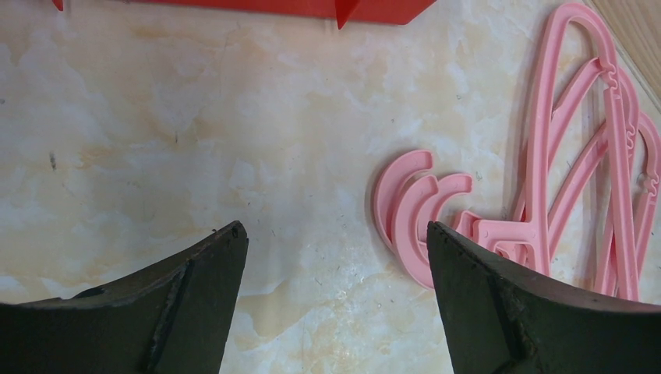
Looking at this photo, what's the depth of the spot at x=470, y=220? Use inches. 9.5 in or so.
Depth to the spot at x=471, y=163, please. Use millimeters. Close to 255 mm.
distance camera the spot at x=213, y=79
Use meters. About 0.192 m.
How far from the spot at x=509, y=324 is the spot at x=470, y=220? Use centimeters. 17.0 cm or so.
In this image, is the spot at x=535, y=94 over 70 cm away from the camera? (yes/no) No.
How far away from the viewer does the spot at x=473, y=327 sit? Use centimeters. The depth is 10.0 cm.
